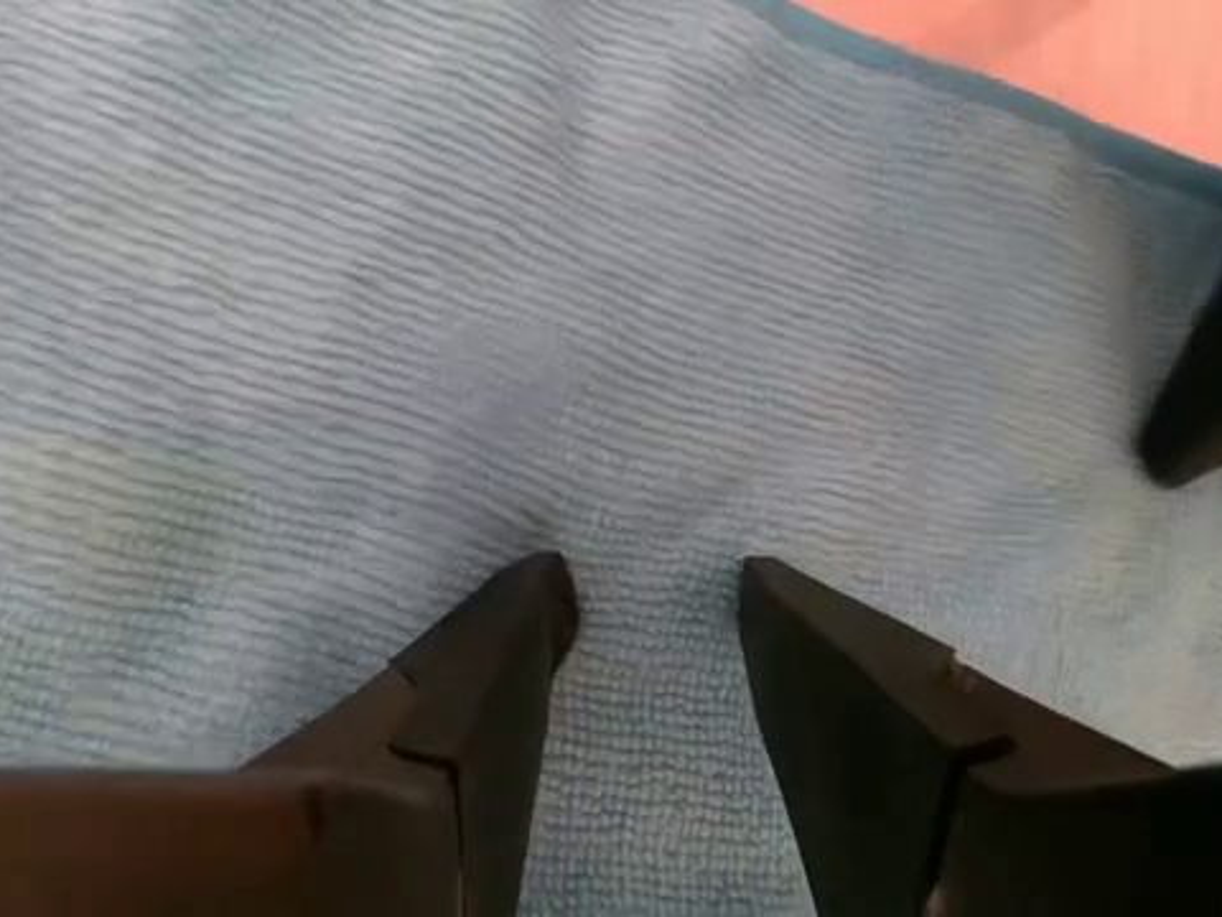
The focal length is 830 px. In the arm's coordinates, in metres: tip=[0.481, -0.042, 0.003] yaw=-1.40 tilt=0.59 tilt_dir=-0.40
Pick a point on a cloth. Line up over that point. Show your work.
Cloth: at (286, 306)
Going straight down, the gripper lands at: (638, 609)
Offset right in the image: about -0.046 m
Offset up in the image: about 0.037 m
Image right, in the arm's axes = (cos(yaw), sin(yaw)) = (cos(-1.40), sin(-1.40)) = (0.170, -0.985)
Image up, in the arm's axes = (-sin(yaw), cos(yaw)) = (0.985, 0.170)
Move = offset right * image right + offset up * image up = -0.046 * (0.170, -0.985) + 0.037 * (0.985, 0.170) = (0.029, 0.052) m
Target = tip + move = (0.481, -0.042) + (0.029, 0.052) = (0.510, 0.010) m
Distance to move = sqrt(0.029^2 + 0.052^2) = 0.060 m
Lined up already (within 0.02 m)? 0.060 >= 0.02, so no
